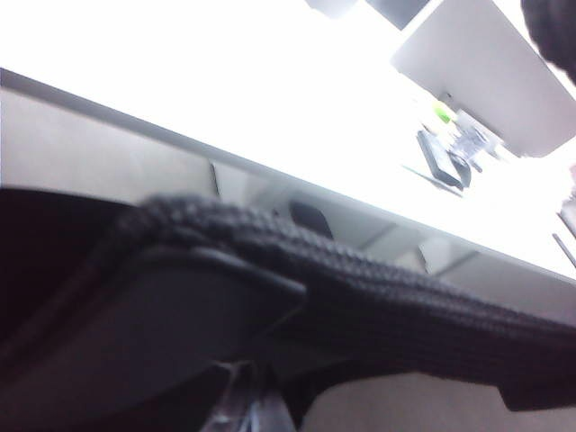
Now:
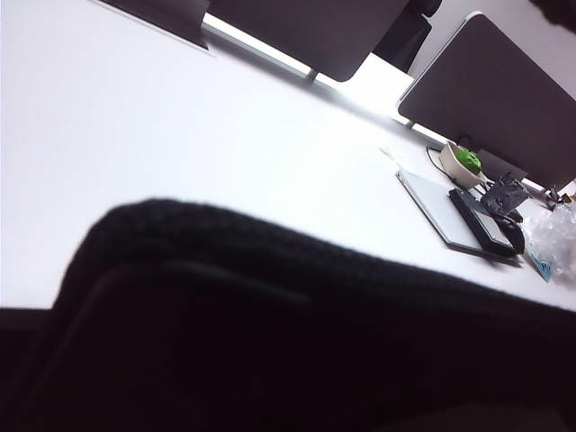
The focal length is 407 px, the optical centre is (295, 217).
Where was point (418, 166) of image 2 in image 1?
[394, 106]
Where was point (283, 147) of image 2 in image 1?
[267, 53]
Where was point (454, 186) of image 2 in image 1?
[422, 129]
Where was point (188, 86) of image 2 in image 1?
out of view
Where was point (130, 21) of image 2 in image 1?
out of view
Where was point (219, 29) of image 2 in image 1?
out of view
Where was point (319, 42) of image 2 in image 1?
out of view
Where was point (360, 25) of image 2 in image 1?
out of view
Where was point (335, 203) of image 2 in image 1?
[303, 105]
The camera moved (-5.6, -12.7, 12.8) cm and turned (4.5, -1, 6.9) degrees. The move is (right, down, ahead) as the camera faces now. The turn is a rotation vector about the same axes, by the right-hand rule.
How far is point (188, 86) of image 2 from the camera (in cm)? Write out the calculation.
Match in image 1: out of view, so can't triangulate
Depth by eye ≈ 64.8 cm
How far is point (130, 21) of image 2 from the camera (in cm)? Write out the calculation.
Match in image 1: out of view, so can't triangulate
Depth by eye ≈ 70.4 cm
